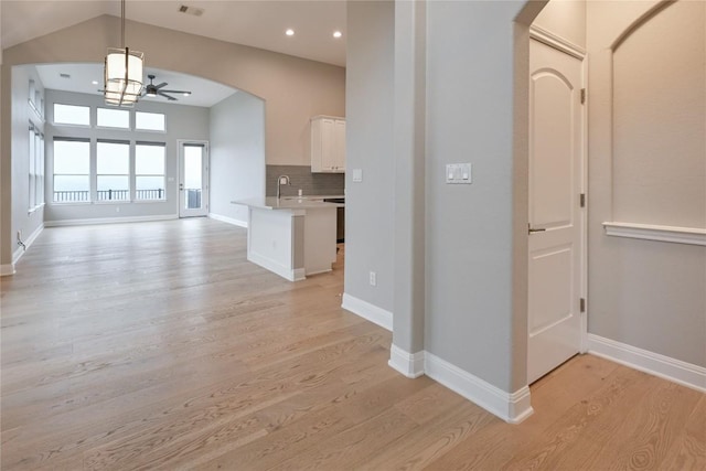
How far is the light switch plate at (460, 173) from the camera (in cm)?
217.4
